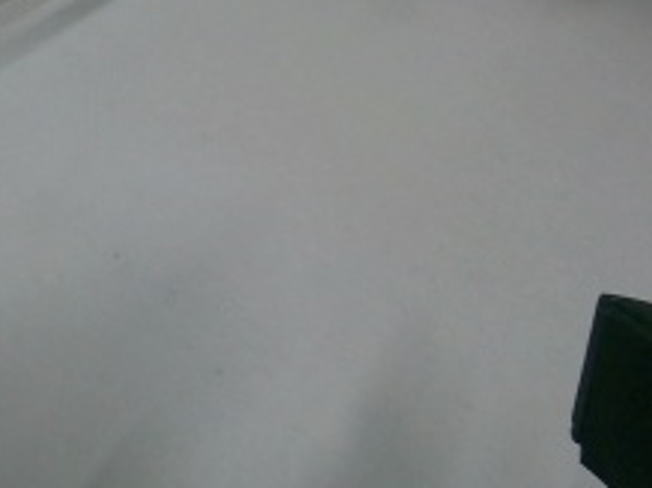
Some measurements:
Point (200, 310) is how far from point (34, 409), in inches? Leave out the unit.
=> 1.8
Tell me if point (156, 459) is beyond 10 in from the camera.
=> No.
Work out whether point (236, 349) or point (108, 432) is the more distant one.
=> point (236, 349)
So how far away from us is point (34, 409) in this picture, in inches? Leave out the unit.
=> 5.0
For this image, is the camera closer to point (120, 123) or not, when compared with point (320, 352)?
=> No.
